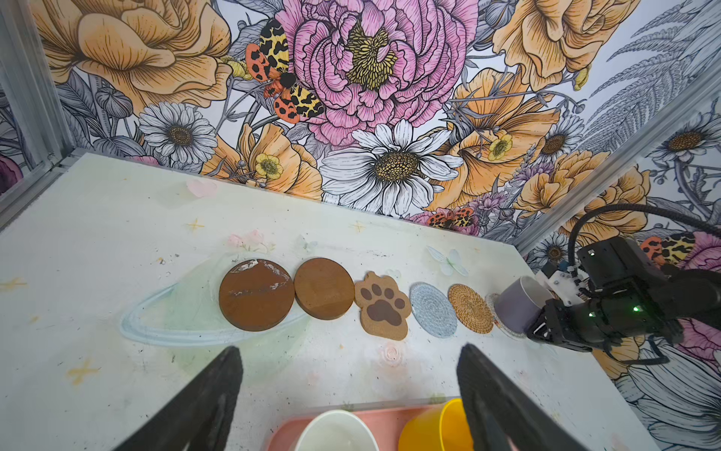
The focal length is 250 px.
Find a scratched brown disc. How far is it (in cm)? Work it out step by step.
Position in the image: (256, 285)
Opposite edges: (219, 295), (293, 295)
Size in the image = 293 − 219 = 74 px
Actual size ≈ 10.5 cm
Distance from the camera = focal length × actual size ÷ size in the image = 250 × 10.5 ÷ 74 = 35.5 cm
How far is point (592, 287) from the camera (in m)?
0.415
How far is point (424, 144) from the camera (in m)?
0.572
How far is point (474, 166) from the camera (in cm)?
63.3
